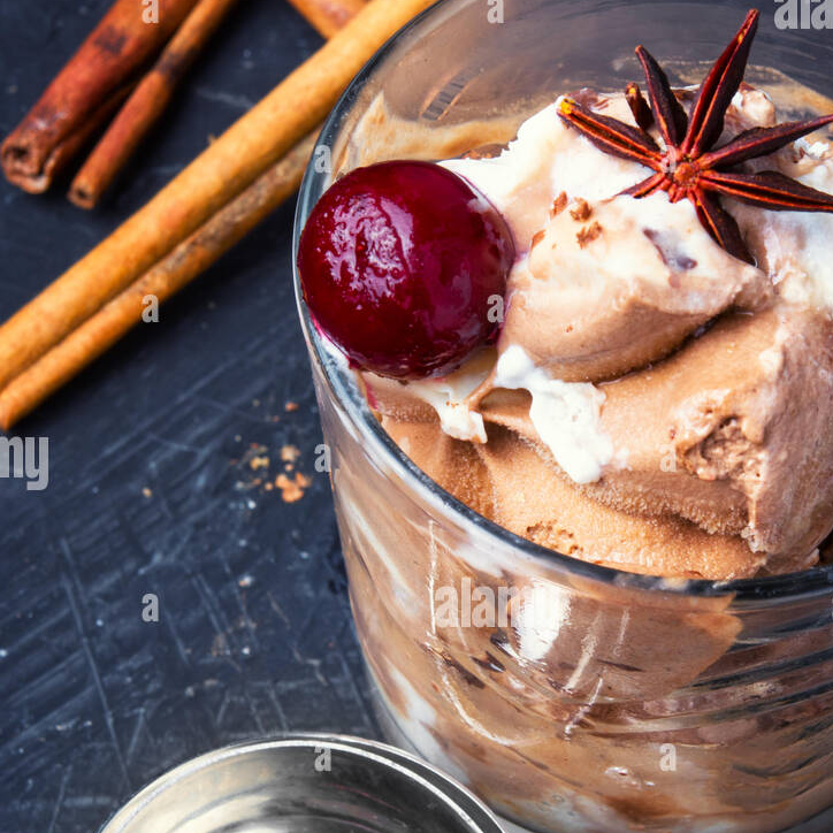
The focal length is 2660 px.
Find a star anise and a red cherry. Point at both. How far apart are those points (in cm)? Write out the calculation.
Star anise: at (701, 148), depth ≈ 28.3 cm
Red cherry: at (405, 268), depth ≈ 27.3 cm
Offset across the image ≈ 3.4 cm
Depth offset = 28.3 - 27.3 = 1.0 cm
Straight-line distance = sqrt(offset across the image^2 + depth offset^2) = sqrt(3.4^2 + 1.0^2) = 3.5 cm
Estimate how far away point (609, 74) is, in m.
0.34
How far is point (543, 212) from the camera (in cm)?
28.4
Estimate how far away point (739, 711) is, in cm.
29.2
